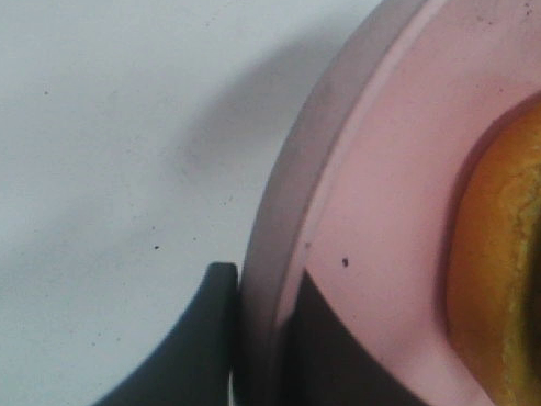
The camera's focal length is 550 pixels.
Depth estimate for the spot at pixel 233,36, please. Answer: About 0.242 metres
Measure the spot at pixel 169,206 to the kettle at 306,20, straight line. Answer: No kettle visible
How far from the camera would you say the pink plate at 385,248 is? Answer: About 0.149 metres
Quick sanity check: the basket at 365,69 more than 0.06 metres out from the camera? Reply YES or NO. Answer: Can't see any basket
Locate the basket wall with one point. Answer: No basket wall in this image
From this vantage point, how far off is the spot at pixel 236,142? Answer: About 0.255 metres
